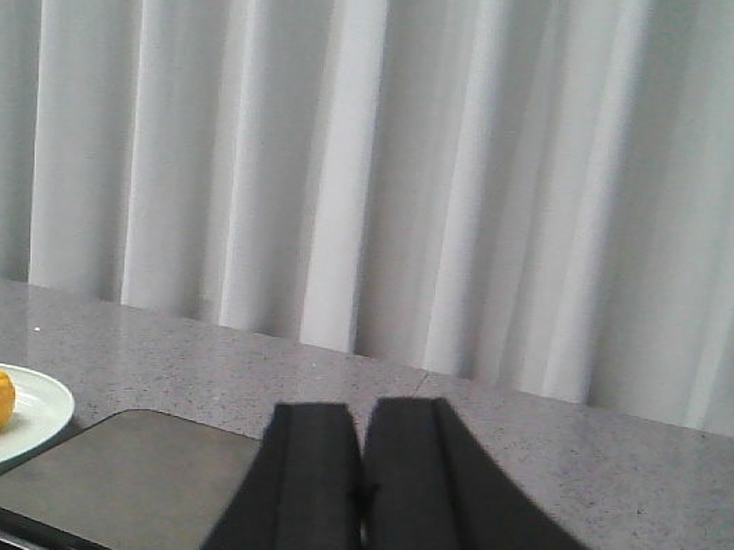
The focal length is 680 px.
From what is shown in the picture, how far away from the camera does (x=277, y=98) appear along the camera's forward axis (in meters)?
0.77

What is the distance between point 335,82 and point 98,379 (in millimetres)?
402

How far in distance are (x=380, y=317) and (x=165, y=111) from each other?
35.8 cm

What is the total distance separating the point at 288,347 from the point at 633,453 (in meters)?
0.37

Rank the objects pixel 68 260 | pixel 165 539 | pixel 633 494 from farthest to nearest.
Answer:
pixel 68 260 → pixel 633 494 → pixel 165 539

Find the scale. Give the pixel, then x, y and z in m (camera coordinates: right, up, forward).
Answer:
[116, 482], at (-0.142, -0.118, 0.386)

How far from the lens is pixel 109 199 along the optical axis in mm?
891

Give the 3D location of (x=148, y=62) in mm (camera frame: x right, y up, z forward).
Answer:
(-256, 249, 792)

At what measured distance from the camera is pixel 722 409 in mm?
685

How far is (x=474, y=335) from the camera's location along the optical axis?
758 mm

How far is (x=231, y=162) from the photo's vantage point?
0.81 meters

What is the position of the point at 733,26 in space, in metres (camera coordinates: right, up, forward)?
(0.341, 0.231, 0.648)

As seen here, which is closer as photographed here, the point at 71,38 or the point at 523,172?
the point at 523,172

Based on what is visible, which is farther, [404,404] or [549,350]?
[549,350]

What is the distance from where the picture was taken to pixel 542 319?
2.404 feet

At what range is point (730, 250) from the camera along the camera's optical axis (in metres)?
0.66

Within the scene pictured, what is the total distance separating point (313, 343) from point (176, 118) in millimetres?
319

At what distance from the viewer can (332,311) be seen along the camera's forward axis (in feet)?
2.59
